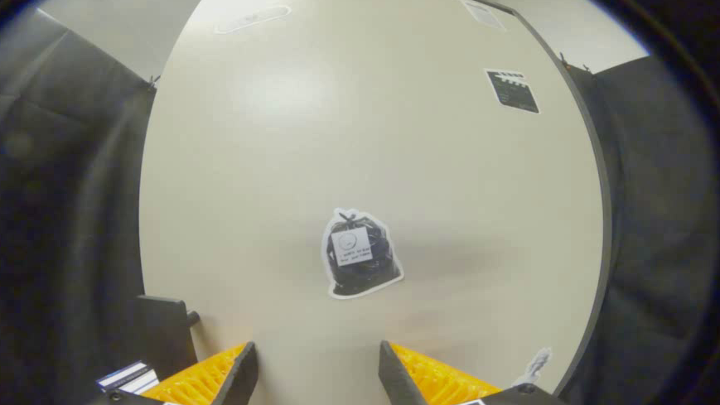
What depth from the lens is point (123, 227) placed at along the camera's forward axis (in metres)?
0.586

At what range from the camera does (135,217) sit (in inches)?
25.53

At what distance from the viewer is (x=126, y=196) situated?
0.619m

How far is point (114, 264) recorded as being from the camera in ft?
1.711

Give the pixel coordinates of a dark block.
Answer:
(166, 335)

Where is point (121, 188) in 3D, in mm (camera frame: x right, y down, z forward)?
(-722, -84, 598)

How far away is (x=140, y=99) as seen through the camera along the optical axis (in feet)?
2.242

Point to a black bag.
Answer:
(360, 253)

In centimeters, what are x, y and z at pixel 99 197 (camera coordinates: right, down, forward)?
(-72.9, -5.4, 50.8)

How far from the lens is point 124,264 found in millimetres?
562

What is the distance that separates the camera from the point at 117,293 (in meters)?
0.498

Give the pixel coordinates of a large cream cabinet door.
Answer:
[368, 136]

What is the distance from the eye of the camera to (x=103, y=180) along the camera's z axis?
52.8 centimetres

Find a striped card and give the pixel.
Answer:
[129, 376]
